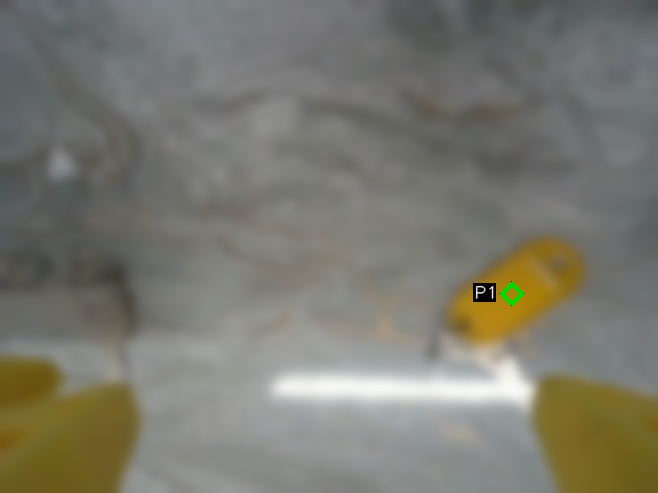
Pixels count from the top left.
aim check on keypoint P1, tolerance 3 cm no
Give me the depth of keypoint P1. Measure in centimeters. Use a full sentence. The distance between the lens and keypoint P1 is 14.1 cm.
